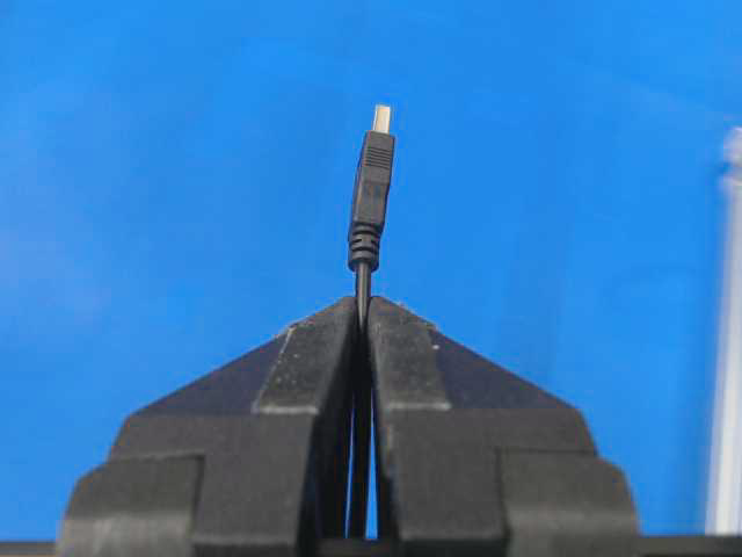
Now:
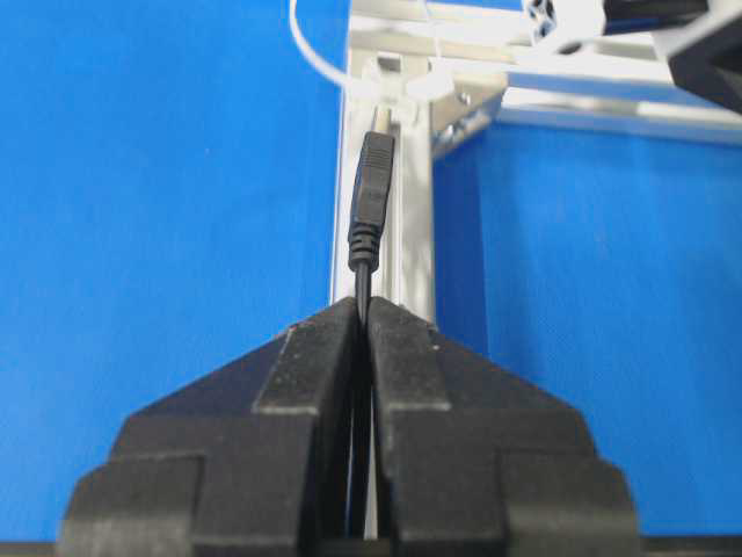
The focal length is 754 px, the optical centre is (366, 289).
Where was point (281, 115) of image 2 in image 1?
[660, 193]
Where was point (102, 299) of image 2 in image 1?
[503, 337]
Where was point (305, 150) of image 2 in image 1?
[683, 230]
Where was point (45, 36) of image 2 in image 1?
[450, 83]
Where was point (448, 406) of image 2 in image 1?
on the gripper
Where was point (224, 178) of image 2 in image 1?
[609, 243]
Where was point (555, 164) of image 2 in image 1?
out of view
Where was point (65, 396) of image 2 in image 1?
hidden
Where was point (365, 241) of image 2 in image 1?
moved
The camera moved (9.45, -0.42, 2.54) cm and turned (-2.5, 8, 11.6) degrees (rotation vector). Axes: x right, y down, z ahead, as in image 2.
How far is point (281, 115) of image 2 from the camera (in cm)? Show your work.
In image 1: (660, 193)
Lens distortion: small
Corrected for the turn = (660, 193) rotated by (2.5, -8, -11.6) degrees = (519, 119)
Disparity in x = 519 - 281 = 238 px
Pixels from centre = 519 - 366 = 153 px
Depth = (focal length * move right - pixels from centre * move ahead) / disparity = (754 * 9.45 - 153 * 2.54) / 238 = (7125.3 - 388.62) / 238 = 6736.68 / 238 = 28.3 cm
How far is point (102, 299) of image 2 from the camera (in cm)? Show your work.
In image 1: (503, 337)
Lens distortion: small
Corrected for the turn = (503, 337) rotated by (2.5, -8, -11.6) degrees = (400, 286)
Disparity in x = 400 - 102 = 298 px
Pixels from centre = 400 - 366 = 34 px
Depth = (focal length * move right - pixels from centre * move ahead) / disparity = (754 * 9.45 - 34 * 2.54) / 298 = (7125.3 - 86.36) / 298 = 7038.94 / 298 = 23.6 cm
